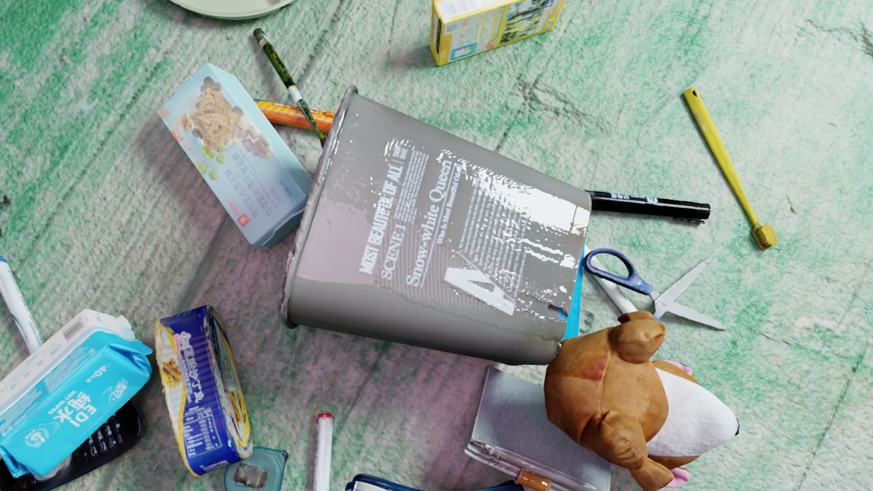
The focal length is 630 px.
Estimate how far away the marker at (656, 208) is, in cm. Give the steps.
Edge pixels: (591, 200), (710, 214)
True size across the view ≈ 12.4 cm
Apparent size = √((710 − 591)² + (214 − 200)²) = 120 px
Depth = focal length × true size / apparent size = 630 × 12.4 / 120 = 65.1 cm
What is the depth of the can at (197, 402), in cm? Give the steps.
Edge pixels: (183, 312), (222, 466)
True size across the view ≈ 14.5 cm
Apparent size = √((222 − 183)² + (466 − 312)²) = 159 px
Depth = focal length × true size / apparent size = 630 × 14.5 / 159 = 57.5 cm
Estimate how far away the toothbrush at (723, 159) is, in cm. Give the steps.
Edge pixels: (689, 87), (770, 247)
True size across the view ≈ 18.9 cm
Apparent size = √((770 − 689)² + (247 − 87)²) = 179 px
Depth = focal length × true size / apparent size = 630 × 18.9 / 179 = 66.5 cm
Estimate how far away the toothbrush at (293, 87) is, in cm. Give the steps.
Edge pixels: (256, 28), (324, 140)
True size across the view ≈ 13.5 cm
Apparent size = √((324 − 256)² + (140 − 28)²) = 131 px
Depth = focal length × true size / apparent size = 630 × 13.5 / 131 = 64.9 cm
